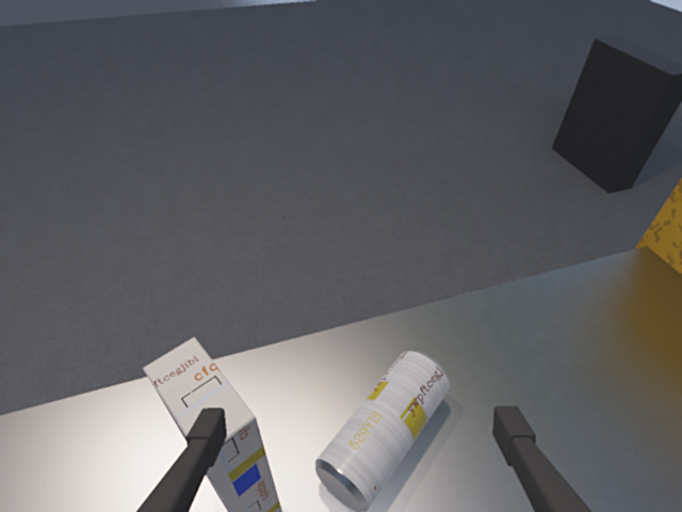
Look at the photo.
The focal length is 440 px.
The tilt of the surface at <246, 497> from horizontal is 90 deg.
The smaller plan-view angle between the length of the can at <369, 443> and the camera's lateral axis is 51 deg.
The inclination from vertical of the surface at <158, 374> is 90 deg.
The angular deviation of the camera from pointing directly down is 45 deg.
